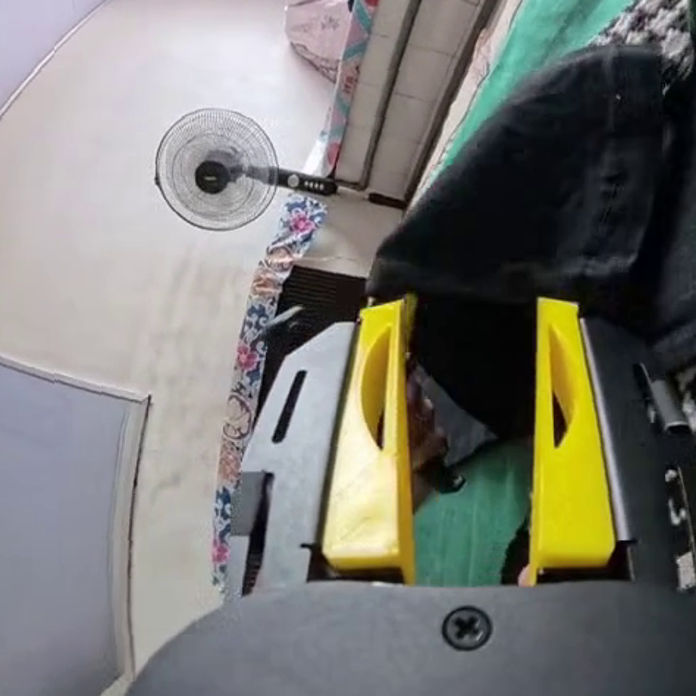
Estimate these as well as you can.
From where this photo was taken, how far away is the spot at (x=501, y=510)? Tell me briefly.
Roughly 0.39 metres from the viewpoint.
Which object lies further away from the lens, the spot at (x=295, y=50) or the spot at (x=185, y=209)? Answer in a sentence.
The farther one is the spot at (x=295, y=50).
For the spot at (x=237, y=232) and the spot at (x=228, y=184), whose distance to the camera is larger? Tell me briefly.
the spot at (x=237, y=232)
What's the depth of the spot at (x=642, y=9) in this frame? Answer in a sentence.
That's 0.16 metres.
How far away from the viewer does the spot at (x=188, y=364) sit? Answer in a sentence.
It's 1.95 metres away.
